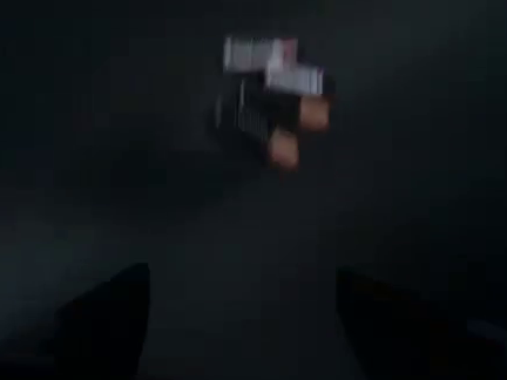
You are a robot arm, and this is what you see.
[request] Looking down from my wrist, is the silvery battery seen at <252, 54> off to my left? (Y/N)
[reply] N.
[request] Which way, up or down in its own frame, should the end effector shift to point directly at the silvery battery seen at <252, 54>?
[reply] Up.
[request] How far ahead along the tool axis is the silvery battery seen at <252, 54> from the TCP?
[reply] 11.4 centimeters.
